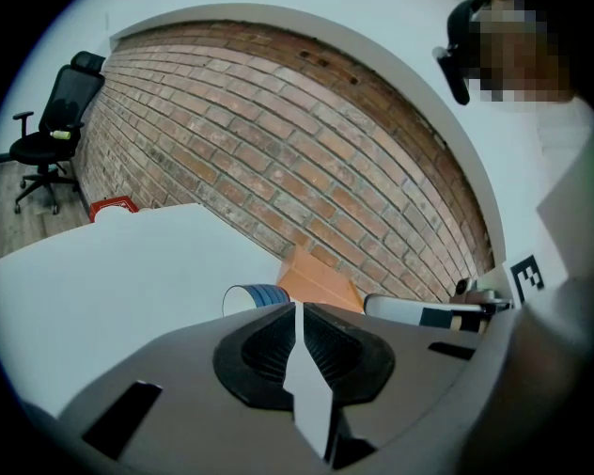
(1) In three-dimensional space, how far apart are the cup seen at <256, 298> and the surface at <405, 215>?
Solution: About 49.7 cm, straight-line.
(2) the depth at the cup seen at <256, 298>?
Solution: Close to 16.4 cm.
(3) Compute the depth of the surface at <225, 357> in camera coordinates.
Solution: I'd say 4.1 cm.
(4) Measure how far the surface at <329, 341> and the surface at <406, 295> are from each other.
Solution: Straight line: 63.6 cm.
(5) closer one? the surface at <249, 280> / the surface at <406, 295>
Solution: It's the surface at <249, 280>.
(6) For the surface at <329, 341> and the surface at <405, 215>, which is farther from the camera?
Solution: It would be the surface at <405, 215>.
